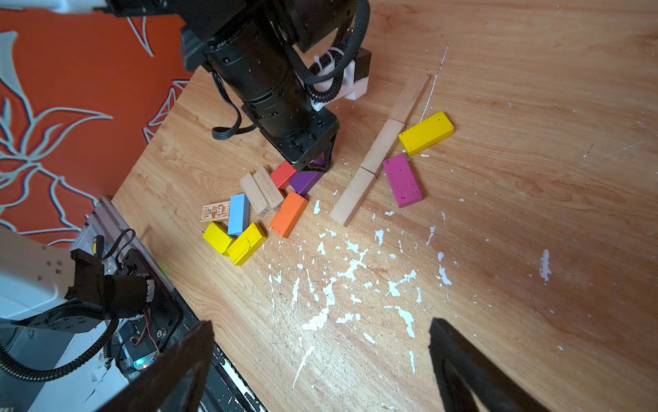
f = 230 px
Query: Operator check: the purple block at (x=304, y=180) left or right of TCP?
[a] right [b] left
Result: b
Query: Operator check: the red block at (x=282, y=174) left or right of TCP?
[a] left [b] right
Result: a
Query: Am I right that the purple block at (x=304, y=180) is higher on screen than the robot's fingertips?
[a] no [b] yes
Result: b
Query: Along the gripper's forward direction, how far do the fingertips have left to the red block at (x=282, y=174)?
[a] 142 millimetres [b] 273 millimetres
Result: b
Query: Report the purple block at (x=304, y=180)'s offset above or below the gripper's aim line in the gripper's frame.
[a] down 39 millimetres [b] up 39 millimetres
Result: a
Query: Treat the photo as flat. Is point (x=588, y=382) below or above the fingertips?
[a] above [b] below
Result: b
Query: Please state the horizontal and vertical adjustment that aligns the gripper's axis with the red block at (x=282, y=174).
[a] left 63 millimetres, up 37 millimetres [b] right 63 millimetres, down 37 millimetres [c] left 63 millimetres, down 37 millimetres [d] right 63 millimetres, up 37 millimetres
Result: c
